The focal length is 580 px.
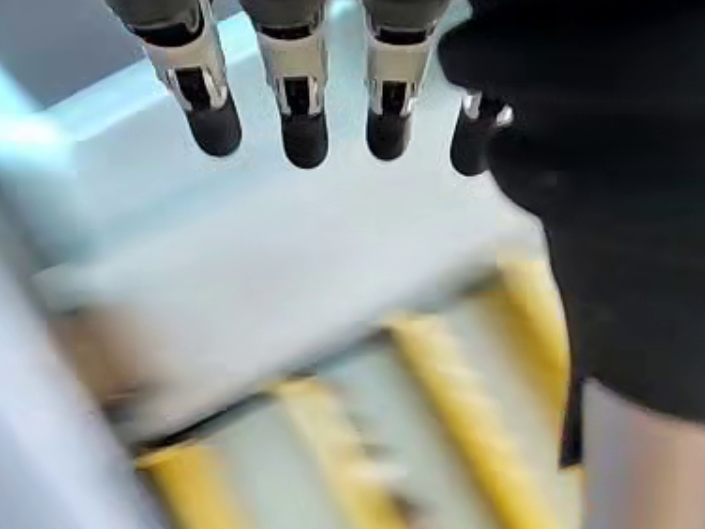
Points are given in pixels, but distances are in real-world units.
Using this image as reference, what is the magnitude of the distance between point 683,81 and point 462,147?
0.130 metres

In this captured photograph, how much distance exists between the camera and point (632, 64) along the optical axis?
0.051 metres

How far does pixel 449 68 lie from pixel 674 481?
0.052 metres

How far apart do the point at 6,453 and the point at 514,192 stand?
0.183 m

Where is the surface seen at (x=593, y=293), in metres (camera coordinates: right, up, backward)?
(0.025, -0.003, -0.063)

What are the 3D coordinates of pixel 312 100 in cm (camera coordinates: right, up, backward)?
(-1.2, 4.8, -17.5)

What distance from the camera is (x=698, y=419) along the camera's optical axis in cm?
6.1

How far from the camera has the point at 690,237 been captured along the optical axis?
0.054 m

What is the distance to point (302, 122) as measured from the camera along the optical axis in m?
0.181

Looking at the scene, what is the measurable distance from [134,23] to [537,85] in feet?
0.316

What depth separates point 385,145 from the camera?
0.194 meters

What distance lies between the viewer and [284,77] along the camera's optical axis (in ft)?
0.547

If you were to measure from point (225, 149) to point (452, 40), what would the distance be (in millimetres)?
127

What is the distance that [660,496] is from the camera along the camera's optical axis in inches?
2.61

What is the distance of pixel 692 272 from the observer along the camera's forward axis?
5.5 cm

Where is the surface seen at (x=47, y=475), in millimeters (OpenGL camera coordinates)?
(-99, -68, -184)

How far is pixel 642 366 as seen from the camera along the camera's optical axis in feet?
0.206
